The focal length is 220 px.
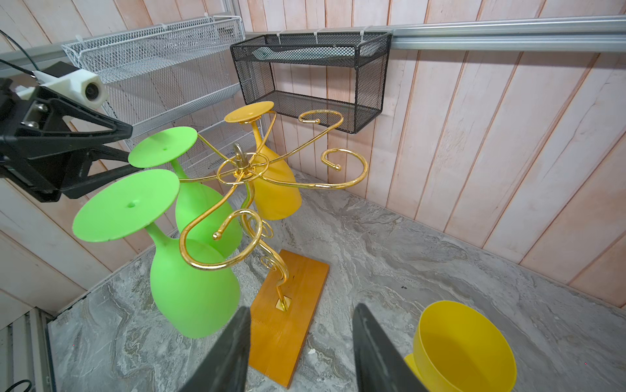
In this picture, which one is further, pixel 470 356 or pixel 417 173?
pixel 417 173

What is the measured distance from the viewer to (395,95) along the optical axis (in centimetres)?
47.7

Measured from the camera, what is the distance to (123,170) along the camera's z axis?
0.822 ft

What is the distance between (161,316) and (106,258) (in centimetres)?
28.7

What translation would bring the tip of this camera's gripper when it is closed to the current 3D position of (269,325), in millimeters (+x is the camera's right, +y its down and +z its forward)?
(-59, 178, 311)

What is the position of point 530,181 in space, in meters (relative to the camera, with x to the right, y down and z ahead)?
(0.416, -0.019, 0.394)

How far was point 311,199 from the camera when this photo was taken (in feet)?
2.21

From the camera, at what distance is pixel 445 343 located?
0.913ft

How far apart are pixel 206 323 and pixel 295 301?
221 mm

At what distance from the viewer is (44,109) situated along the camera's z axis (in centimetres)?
19.5

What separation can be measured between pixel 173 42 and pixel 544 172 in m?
0.75

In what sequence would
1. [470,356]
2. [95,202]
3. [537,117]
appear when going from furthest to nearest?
1. [537,117]
2. [470,356]
3. [95,202]

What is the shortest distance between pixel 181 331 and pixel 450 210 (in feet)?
1.87

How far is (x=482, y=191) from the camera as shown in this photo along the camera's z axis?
1.485 feet

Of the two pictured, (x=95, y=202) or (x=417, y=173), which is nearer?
(x=95, y=202)

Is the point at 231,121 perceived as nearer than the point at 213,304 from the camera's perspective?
No

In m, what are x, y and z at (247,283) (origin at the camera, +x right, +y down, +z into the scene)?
(-0.120, 0.190, 0.497)

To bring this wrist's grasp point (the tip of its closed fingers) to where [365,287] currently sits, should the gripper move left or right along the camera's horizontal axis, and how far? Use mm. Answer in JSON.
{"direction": "right", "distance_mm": 137}

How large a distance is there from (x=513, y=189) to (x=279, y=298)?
0.49 meters

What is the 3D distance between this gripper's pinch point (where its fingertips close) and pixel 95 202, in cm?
18.8

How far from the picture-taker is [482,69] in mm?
367

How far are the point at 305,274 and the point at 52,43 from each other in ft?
2.10

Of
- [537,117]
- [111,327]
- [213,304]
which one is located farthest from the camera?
[111,327]

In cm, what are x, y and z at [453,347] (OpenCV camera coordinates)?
(19.3, 18.1, 27.5)

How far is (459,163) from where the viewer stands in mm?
458

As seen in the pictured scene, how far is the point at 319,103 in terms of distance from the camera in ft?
1.71

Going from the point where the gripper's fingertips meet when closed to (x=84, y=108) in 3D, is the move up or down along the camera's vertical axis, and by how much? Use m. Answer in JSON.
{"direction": "up", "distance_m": 0.129}
